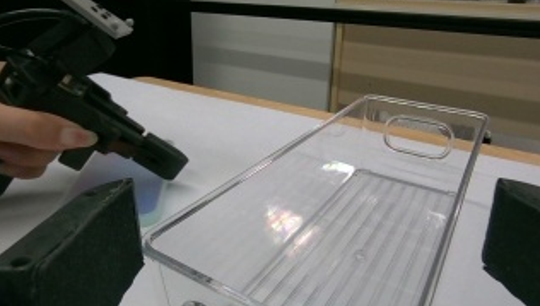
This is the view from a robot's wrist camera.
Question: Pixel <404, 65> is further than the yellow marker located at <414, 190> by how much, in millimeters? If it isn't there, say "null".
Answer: null

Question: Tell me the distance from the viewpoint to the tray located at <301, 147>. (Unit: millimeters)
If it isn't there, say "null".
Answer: 237

